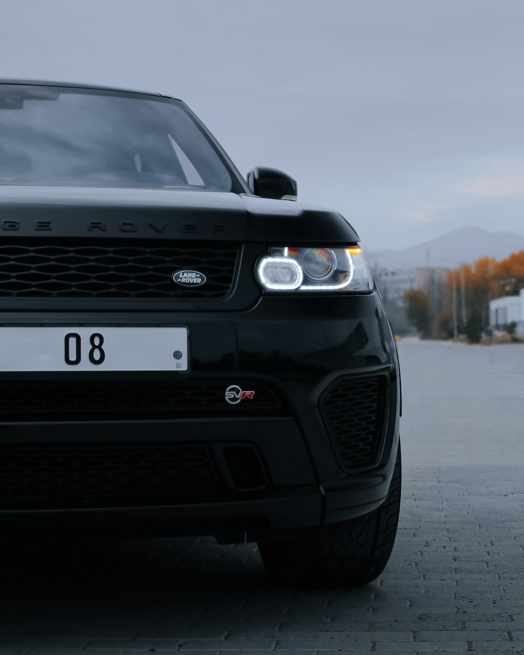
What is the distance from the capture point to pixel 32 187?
328cm

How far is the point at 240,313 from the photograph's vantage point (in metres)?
2.97

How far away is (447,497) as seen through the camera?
6.04 metres

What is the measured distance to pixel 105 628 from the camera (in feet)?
11.1

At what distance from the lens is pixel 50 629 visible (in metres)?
3.37

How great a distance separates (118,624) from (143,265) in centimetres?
123

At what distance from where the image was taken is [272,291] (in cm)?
305

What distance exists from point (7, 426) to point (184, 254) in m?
0.68

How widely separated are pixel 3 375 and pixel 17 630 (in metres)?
1.02

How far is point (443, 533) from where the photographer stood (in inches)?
196

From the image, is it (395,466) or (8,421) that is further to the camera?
(395,466)

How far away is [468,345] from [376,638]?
66.6 meters

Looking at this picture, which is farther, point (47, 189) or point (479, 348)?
point (479, 348)

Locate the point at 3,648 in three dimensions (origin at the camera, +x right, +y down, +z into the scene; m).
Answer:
(-0.76, 0.95, 3.16)

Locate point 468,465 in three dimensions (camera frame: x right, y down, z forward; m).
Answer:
(1.45, 0.96, 7.49)

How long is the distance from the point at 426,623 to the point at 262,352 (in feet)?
3.69

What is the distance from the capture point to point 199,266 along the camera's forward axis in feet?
9.87

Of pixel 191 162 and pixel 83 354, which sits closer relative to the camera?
pixel 83 354

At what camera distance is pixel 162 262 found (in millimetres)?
2971

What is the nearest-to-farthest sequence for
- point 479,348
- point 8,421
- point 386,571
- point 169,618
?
point 8,421, point 169,618, point 386,571, point 479,348

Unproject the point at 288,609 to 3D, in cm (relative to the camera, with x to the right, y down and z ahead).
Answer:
(9, 95, 360)

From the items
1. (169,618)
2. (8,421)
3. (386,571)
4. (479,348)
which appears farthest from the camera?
(479,348)

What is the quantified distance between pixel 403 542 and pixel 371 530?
1137 mm
